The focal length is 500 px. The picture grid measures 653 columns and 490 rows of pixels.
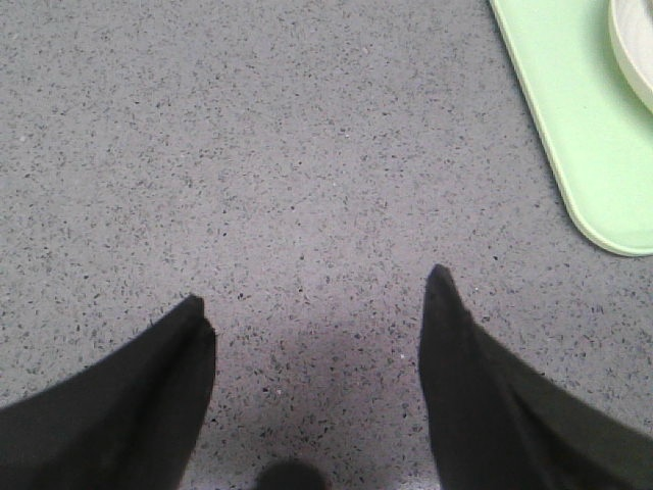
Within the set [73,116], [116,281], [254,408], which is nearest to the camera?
[254,408]

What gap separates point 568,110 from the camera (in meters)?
0.34

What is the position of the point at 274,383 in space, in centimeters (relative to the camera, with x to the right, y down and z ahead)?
(-2.7, 8.3, 25.9)

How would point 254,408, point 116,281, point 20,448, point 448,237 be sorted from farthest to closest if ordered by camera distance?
point 448,237 → point 116,281 → point 254,408 → point 20,448

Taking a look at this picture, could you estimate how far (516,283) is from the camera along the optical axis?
0.946ft

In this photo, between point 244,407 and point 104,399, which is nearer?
point 104,399

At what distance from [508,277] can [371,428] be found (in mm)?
115

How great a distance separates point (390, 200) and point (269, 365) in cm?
12.1

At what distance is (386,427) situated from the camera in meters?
0.25

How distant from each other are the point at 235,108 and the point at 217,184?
5.8cm

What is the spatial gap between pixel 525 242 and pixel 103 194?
254 mm

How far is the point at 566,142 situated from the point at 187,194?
246mm

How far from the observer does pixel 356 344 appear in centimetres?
26.9

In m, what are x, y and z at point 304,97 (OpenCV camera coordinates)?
(-0.015, -0.085, 0.340)

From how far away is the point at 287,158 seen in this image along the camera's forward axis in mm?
318

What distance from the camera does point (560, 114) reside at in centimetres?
34.0

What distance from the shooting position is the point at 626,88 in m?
0.35

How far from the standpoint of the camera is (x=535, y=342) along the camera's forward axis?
0.898 feet

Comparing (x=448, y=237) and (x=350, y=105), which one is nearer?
(x=448, y=237)

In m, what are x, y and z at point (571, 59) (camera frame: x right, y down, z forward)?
(0.176, -0.117, 0.362)

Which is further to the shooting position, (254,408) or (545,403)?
(254,408)

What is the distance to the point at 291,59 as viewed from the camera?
1.162 ft

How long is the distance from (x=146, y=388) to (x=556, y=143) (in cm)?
31.6
